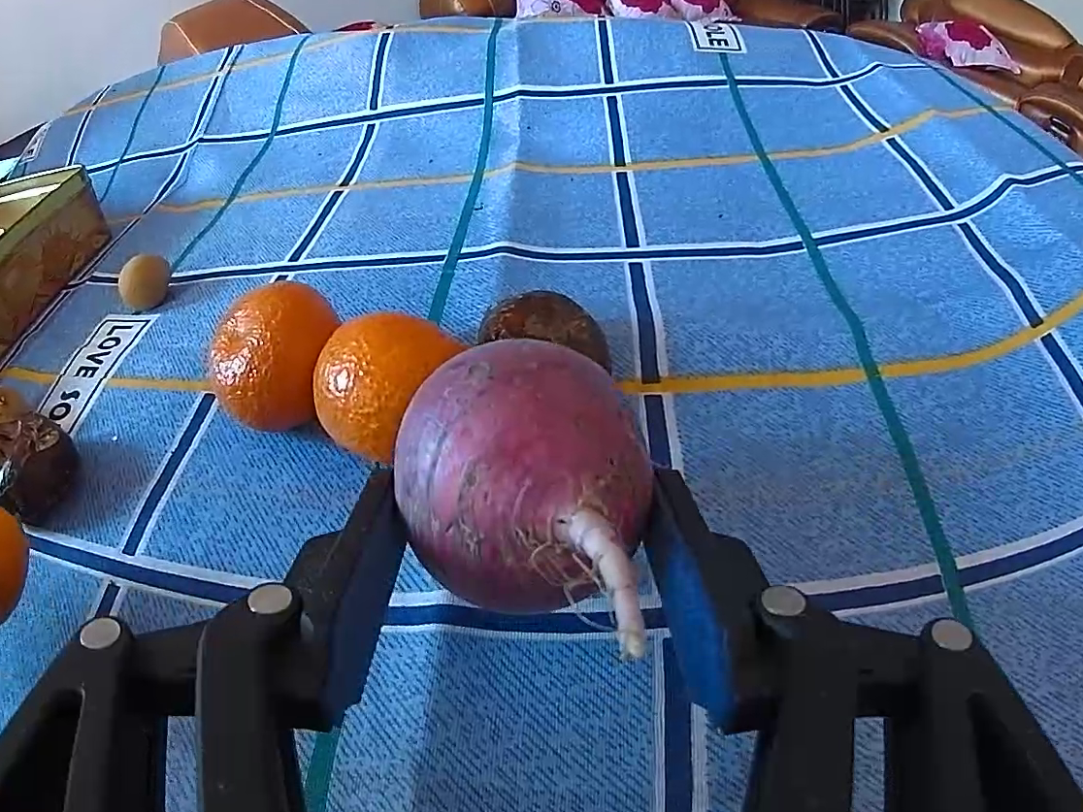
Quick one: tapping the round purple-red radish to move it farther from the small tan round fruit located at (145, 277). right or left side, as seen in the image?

left

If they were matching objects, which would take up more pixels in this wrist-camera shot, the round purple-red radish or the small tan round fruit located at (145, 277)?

the round purple-red radish

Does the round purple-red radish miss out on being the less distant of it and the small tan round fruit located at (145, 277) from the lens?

no

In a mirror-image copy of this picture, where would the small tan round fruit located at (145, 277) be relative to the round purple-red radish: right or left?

right

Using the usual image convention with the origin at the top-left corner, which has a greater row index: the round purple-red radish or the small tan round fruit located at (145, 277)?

the round purple-red radish

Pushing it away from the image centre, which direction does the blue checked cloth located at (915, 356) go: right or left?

right

